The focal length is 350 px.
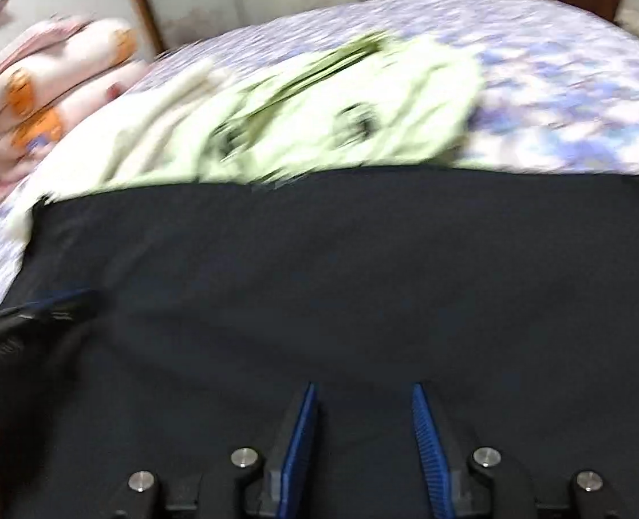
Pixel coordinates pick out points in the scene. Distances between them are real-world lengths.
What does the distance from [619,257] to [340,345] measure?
5.14 inches

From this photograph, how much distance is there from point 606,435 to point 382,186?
15.7cm

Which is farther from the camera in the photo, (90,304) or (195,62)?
(195,62)

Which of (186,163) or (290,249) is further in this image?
(186,163)

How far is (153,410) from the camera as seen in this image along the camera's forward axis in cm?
14.1

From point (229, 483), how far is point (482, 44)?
544 mm

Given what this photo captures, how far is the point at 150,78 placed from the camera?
0.999m

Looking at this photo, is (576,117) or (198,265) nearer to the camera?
(198,265)

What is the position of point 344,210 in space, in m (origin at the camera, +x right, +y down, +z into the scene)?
(0.012, -0.025, 0.180)

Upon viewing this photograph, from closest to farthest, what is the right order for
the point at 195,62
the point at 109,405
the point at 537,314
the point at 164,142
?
the point at 537,314, the point at 109,405, the point at 164,142, the point at 195,62

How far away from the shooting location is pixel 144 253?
20.6 centimetres

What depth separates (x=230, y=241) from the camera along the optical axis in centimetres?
18.8

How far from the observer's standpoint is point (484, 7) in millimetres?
676

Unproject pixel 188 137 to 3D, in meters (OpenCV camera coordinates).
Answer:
(-0.113, -0.105, 0.272)

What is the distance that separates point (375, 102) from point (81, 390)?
27.5 cm

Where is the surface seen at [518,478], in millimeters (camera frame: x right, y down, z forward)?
(43, 48, 58)

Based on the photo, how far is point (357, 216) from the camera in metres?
0.175

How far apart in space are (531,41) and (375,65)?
0.975 feet

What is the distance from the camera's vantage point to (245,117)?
27.5 centimetres

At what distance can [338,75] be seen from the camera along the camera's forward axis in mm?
314

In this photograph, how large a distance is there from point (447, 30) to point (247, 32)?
859 millimetres

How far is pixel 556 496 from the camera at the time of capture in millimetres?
53

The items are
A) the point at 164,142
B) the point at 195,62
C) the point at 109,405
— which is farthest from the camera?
the point at 195,62
